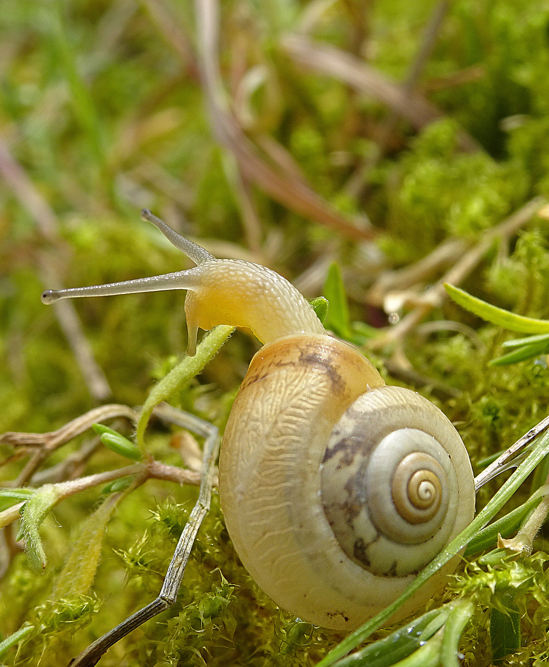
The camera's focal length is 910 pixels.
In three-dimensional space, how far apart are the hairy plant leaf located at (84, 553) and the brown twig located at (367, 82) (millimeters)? 35 millimetres
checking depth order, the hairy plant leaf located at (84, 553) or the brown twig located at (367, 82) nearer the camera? the hairy plant leaf
